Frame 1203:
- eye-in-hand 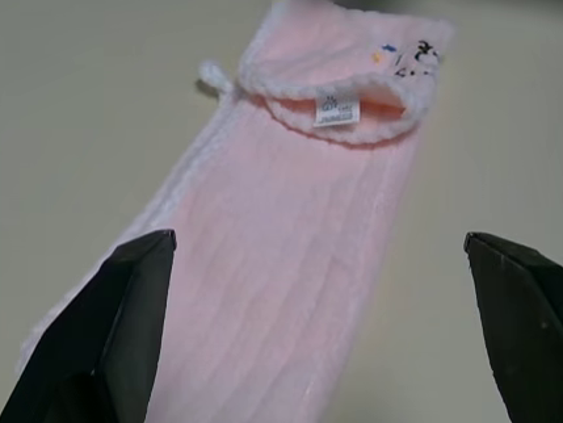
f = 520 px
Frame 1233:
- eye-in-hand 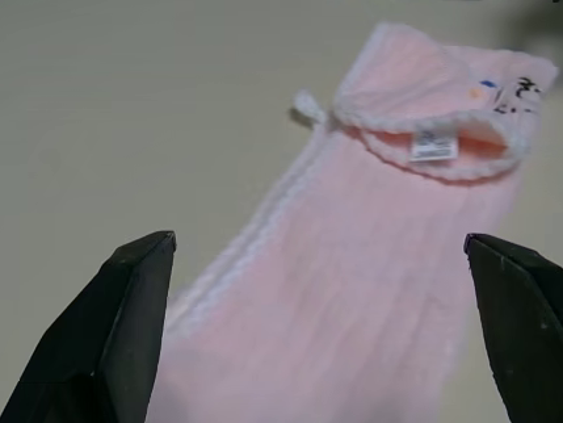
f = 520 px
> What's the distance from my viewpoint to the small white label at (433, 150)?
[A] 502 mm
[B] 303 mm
[B] 303 mm
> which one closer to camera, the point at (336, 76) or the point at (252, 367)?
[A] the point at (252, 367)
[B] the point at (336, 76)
[A] the point at (252, 367)
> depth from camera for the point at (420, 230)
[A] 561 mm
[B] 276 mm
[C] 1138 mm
[B] 276 mm
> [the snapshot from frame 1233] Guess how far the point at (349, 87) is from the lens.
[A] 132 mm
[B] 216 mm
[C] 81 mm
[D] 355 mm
[D] 355 mm
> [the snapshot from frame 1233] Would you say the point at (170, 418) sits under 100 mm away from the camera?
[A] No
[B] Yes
[A] No
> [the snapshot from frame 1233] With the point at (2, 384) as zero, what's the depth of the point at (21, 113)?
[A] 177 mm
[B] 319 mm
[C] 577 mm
[A] 177 mm
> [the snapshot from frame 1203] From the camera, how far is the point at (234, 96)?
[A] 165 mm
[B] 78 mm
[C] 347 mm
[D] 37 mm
[C] 347 mm
